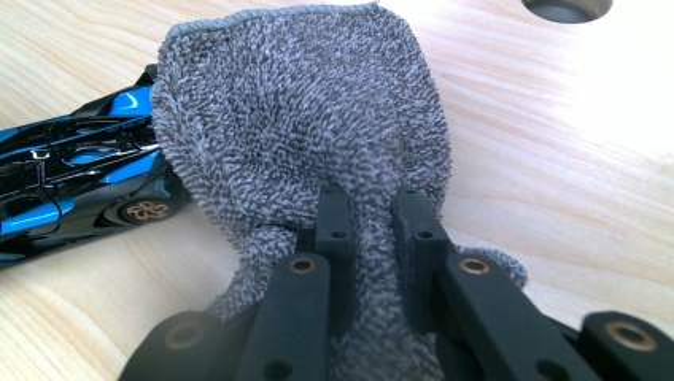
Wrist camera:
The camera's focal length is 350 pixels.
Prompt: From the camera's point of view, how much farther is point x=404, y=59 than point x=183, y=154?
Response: 24 millimeters

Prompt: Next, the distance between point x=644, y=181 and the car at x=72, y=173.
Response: 245 millimeters

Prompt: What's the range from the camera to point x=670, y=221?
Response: 138 millimeters

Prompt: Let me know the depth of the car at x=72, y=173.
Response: 146 millimeters

